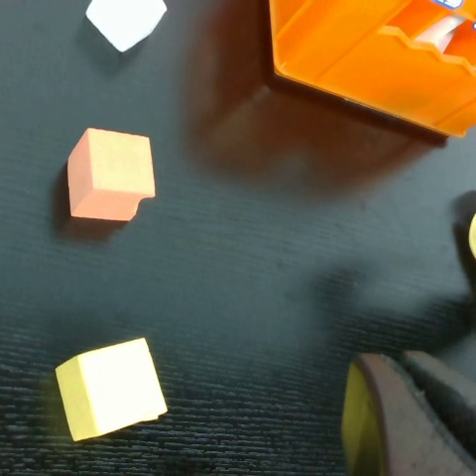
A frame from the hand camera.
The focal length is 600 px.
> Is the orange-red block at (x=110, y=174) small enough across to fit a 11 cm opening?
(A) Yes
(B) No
(A)
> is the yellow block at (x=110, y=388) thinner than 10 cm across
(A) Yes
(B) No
(A)
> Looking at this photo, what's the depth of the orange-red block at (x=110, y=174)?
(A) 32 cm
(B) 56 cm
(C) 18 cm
(A)
